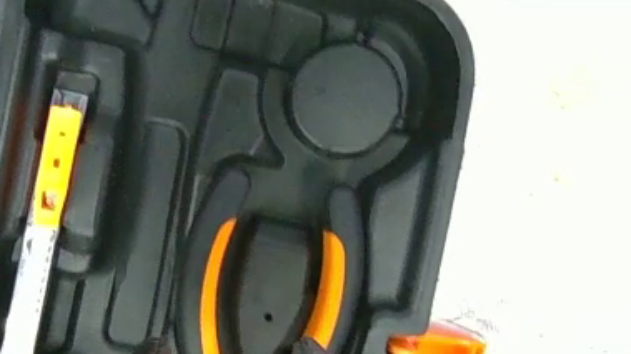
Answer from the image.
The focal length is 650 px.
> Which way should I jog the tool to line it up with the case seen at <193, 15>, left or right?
left
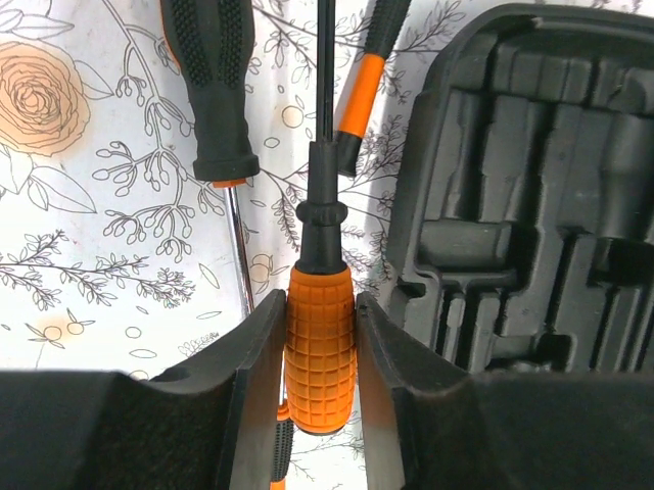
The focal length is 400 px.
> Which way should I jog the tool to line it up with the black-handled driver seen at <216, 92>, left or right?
left
